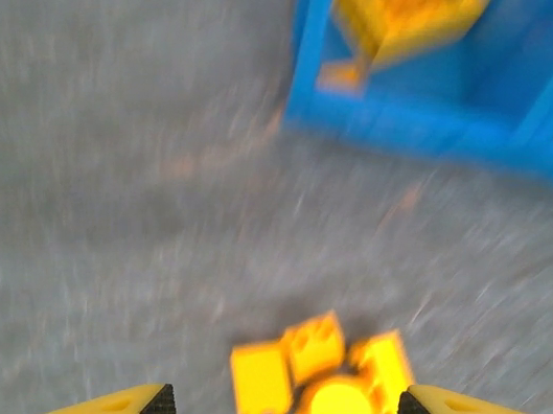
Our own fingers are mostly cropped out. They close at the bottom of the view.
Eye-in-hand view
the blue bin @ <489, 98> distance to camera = 286 mm
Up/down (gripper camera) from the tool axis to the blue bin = Up
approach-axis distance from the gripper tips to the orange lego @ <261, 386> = 114 mm
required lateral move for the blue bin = Right
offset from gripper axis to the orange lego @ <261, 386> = Left: 14 mm, then down: 105 mm
